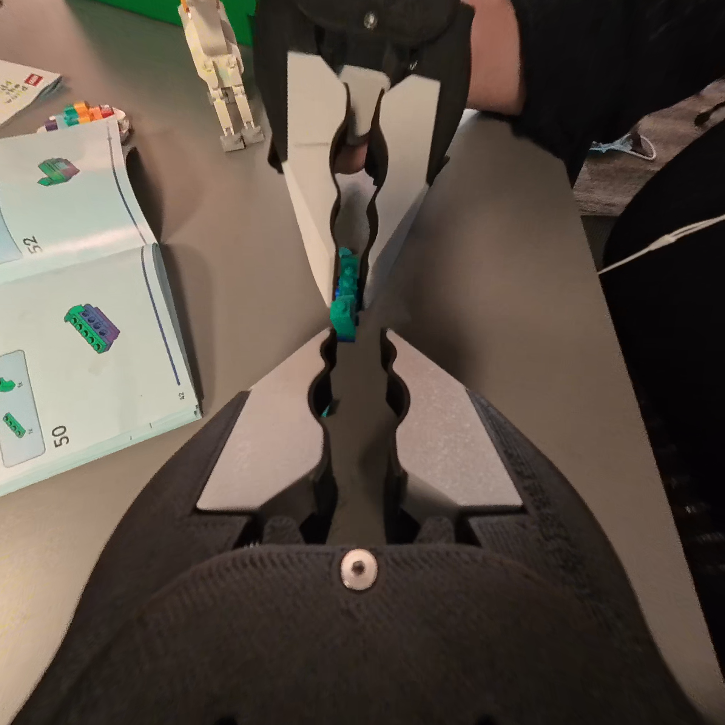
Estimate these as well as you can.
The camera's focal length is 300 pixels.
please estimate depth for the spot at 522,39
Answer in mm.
It's roughly 224 mm from the lens.
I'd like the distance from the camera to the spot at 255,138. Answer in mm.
It's 247 mm away.
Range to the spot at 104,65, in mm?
It's roughly 289 mm from the lens.
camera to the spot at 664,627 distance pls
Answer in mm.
It's 127 mm away.
